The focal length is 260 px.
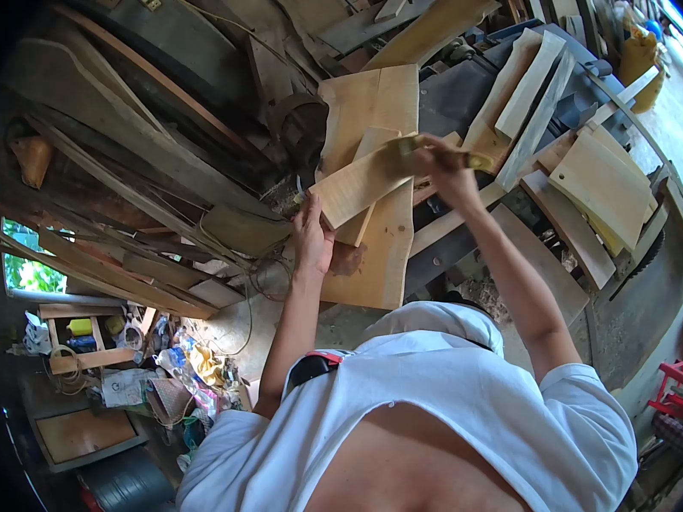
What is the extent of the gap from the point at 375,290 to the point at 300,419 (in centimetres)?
33.6

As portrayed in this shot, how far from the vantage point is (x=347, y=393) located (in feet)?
0.65

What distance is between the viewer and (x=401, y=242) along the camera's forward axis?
19.37 inches

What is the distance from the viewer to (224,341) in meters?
1.67

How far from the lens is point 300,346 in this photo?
37.1 centimetres

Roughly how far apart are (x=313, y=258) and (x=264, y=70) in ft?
3.44

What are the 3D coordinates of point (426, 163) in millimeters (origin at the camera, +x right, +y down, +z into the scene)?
(126, -139, 362)

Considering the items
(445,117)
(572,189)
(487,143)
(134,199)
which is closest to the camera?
(572,189)

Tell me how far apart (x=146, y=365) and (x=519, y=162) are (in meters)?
2.83

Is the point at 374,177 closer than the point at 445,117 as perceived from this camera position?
Yes

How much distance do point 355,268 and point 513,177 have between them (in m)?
0.38

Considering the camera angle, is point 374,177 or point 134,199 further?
point 134,199

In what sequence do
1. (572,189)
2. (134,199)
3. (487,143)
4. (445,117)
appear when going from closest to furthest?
(572,189)
(487,143)
(445,117)
(134,199)

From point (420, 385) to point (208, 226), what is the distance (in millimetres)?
1254

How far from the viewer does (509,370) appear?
6.33 inches

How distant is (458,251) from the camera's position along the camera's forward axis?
19.48 inches

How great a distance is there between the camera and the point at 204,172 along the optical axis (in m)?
0.98

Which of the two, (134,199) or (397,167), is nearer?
(397,167)

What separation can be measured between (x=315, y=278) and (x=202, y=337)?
69.13 inches

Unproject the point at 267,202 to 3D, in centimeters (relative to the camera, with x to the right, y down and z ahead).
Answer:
(-45.6, -33.0, 155.9)

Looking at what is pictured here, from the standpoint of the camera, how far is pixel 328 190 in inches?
16.49

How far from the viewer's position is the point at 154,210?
1031 millimetres

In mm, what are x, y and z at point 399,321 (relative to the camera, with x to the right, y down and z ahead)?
(93, 104, 404)
